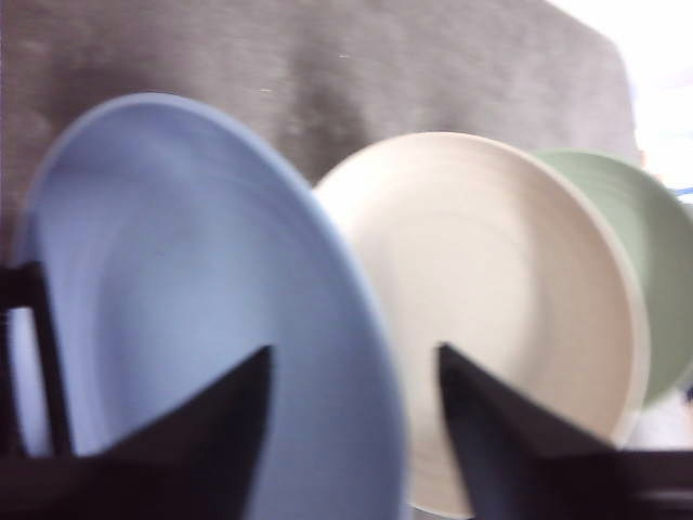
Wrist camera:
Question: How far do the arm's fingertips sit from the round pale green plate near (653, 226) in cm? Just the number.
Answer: 29.1

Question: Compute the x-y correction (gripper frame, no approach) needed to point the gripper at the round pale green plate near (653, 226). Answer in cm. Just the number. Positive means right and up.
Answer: 19.8, -2.3

